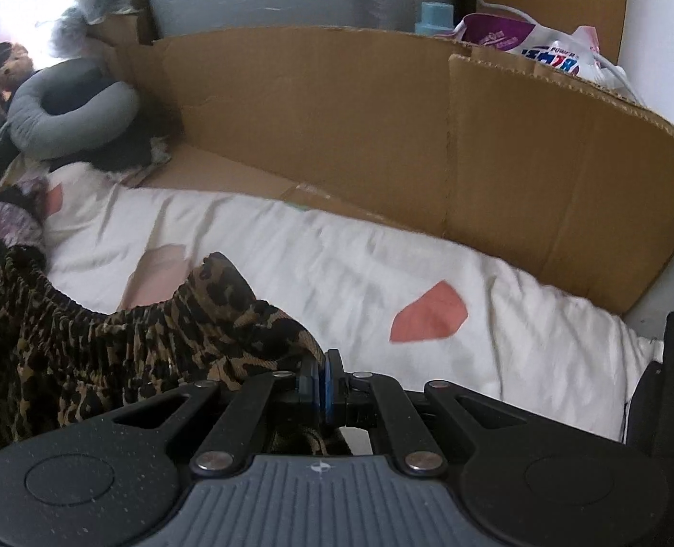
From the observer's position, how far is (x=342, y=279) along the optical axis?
34.0 centimetres

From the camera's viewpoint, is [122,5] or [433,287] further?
[122,5]

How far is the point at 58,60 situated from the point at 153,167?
40.2 cm

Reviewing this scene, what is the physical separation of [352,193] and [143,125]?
0.440m

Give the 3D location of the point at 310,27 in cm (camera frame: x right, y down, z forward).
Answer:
(-2.5, -26.0, 31.1)

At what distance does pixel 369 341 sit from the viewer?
0.964 feet

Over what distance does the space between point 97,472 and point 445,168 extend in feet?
1.106

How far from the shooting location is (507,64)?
233 mm

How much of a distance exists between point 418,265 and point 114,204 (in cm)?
43.3

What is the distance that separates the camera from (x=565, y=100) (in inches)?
7.27

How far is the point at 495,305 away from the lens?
0.971 ft

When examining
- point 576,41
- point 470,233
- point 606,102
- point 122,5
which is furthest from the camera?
point 122,5

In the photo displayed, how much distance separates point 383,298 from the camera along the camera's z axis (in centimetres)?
32.3

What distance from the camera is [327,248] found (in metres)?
0.370

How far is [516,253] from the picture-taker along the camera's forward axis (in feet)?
1.076

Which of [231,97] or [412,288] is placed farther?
[231,97]

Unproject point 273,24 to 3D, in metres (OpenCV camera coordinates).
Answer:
(-0.077, -0.314, 0.364)

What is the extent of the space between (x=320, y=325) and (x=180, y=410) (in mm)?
238

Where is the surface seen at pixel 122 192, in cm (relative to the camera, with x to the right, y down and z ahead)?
(-32.9, -12.5, 47.0)

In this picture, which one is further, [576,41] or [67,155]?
[67,155]

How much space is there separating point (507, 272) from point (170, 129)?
24.71 inches

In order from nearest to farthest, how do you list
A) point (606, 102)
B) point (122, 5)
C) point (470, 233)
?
point (606, 102) → point (470, 233) → point (122, 5)

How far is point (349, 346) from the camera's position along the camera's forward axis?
0.958 feet
